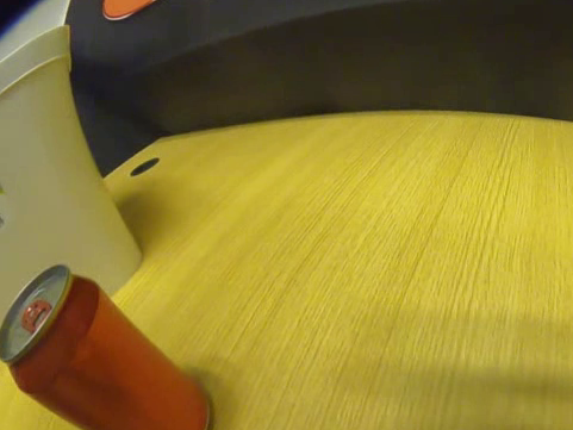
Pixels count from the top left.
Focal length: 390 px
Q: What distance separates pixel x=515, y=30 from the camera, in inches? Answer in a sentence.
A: The depth of pixel x=515, y=30 is 13.0 inches.
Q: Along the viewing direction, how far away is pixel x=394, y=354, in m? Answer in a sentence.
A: The z-distance from the camera to pixel x=394, y=354 is 0.176 metres.
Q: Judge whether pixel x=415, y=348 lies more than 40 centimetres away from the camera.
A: No.
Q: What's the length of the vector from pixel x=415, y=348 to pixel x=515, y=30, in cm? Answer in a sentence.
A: The 3D distance between pixel x=415, y=348 and pixel x=515, y=30 comes to 39.2 centimetres.
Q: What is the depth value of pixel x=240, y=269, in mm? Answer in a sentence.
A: The distance from the camera to pixel x=240, y=269 is 287 millimetres.
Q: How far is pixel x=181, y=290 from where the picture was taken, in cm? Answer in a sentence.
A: From where the picture was taken, pixel x=181, y=290 is about 29.4 centimetres away.
